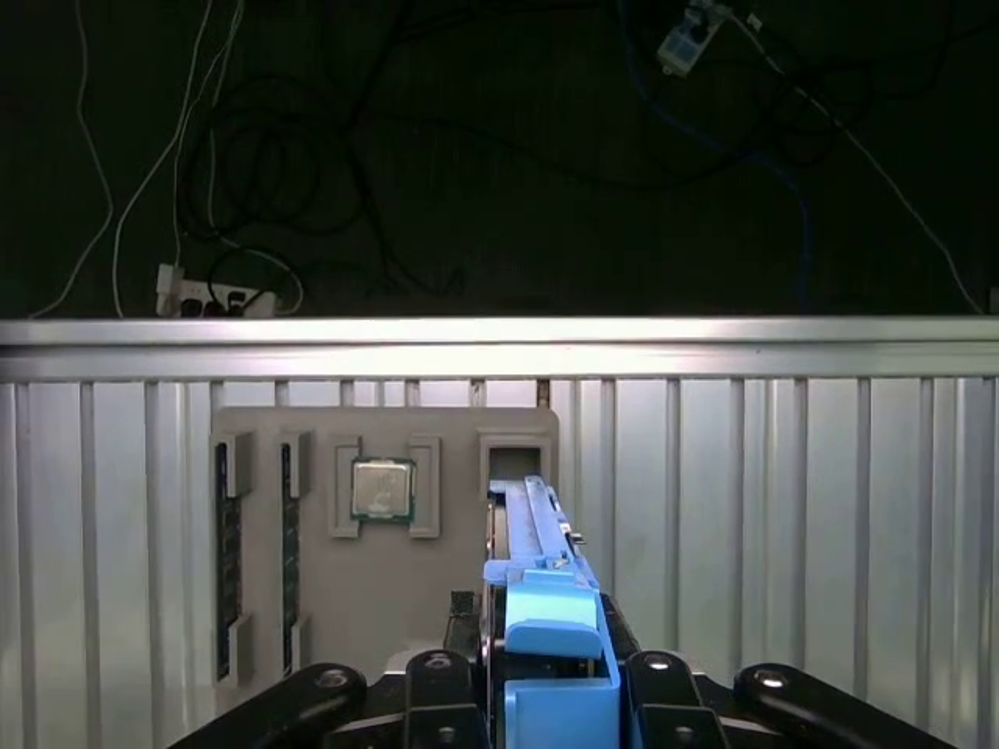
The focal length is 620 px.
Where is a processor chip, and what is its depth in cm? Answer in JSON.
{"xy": [381, 489], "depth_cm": 35.6}
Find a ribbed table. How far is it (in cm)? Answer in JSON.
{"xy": [781, 515], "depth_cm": 38.2}
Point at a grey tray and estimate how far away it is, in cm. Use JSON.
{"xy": [312, 431], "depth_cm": 36.6}
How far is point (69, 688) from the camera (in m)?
0.379
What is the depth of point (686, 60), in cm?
118.0
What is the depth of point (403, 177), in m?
1.194
